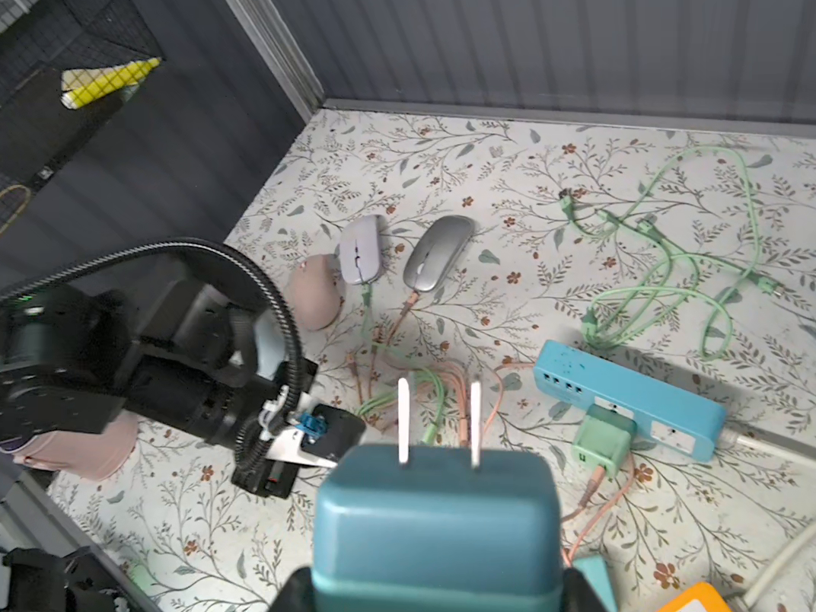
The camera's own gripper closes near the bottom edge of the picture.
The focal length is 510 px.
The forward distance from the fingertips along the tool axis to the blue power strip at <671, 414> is 27.6 centimetres.
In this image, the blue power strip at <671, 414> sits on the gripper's right.
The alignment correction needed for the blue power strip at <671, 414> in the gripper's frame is 18.3 centimetres to the right and 16.9 centimetres down.
